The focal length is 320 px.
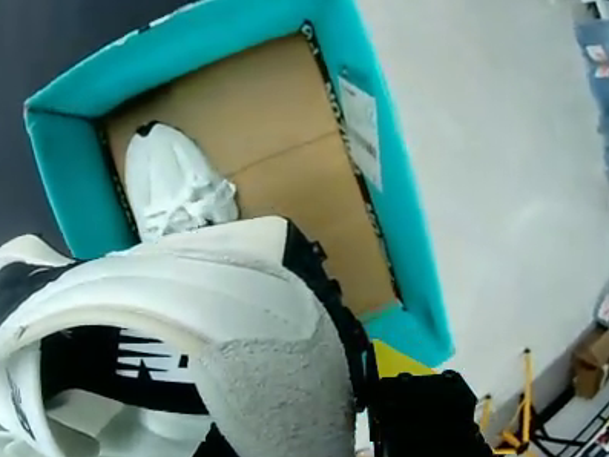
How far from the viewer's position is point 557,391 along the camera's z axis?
6.305 feet

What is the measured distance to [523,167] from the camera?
134.3 centimetres

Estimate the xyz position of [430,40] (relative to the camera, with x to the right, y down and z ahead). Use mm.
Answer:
(502, -795, 1125)

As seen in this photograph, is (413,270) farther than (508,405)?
No

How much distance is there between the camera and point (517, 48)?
1.192 meters

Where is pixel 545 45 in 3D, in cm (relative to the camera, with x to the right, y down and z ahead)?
(129.0, -103.6, 121.4)

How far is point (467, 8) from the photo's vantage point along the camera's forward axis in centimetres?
110.6

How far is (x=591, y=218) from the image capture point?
1553 millimetres

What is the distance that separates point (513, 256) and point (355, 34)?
163.5cm

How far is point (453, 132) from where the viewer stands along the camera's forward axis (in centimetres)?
123.4

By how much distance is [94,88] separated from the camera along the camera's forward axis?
23.6 centimetres

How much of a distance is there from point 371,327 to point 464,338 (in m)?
1.377

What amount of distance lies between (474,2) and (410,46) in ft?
1.616

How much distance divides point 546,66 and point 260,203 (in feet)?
5.961

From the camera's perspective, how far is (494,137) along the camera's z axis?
127.4 cm

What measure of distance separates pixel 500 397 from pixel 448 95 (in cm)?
196.3

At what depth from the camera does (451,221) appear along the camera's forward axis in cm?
132.6

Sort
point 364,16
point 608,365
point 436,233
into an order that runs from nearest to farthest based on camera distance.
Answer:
point 364,16 → point 436,233 → point 608,365

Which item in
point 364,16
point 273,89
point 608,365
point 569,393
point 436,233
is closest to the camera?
point 273,89

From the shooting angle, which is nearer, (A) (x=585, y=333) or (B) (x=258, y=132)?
(B) (x=258, y=132)

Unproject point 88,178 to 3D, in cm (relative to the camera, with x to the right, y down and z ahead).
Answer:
(-22.0, -4.9, 27.3)

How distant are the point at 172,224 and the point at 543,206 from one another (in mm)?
1820

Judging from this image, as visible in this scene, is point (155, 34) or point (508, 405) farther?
point (508, 405)
